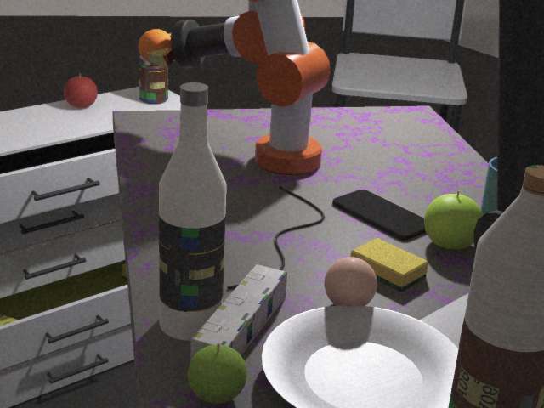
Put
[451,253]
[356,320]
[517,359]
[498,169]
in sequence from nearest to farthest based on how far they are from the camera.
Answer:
1. [517,359]
2. [498,169]
3. [356,320]
4. [451,253]

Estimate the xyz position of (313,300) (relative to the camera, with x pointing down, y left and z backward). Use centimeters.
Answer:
(12.4, -5.3, -113.2)

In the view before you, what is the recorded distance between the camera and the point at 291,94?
1421 mm

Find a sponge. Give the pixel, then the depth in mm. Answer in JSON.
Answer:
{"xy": [392, 263], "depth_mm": 1176}

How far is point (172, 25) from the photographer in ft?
17.000

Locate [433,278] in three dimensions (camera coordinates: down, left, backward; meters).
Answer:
(0.102, -0.221, -1.200)

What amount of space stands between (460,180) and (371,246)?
1.157 feet

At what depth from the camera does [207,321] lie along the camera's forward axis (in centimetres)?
100.6

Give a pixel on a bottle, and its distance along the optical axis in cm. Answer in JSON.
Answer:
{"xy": [191, 223], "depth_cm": 97.0}

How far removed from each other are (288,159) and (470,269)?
385mm

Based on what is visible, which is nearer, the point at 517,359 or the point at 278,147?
the point at 517,359

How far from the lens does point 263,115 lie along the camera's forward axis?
1739 mm

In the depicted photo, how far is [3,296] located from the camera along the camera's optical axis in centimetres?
202.0

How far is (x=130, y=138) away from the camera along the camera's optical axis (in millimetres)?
1595

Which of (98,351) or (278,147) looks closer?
(278,147)

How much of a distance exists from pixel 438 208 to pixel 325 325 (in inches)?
11.49

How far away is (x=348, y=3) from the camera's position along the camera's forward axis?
310.8 centimetres

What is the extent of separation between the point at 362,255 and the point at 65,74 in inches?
131.31

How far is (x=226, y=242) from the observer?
49.57 inches
